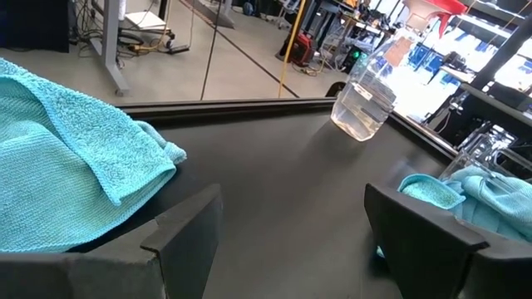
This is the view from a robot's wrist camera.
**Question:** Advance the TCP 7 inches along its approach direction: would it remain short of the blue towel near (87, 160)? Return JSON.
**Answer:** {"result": false}

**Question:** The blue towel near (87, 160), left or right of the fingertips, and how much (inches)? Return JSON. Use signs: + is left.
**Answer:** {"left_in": 5.7}

